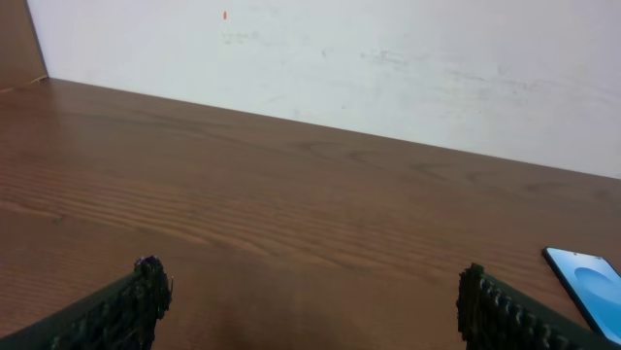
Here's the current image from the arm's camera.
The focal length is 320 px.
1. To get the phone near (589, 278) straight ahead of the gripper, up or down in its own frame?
down
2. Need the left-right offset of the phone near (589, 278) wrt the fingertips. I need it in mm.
right 314 millimetres
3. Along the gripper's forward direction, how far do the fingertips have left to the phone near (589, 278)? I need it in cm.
19.7 centimetres
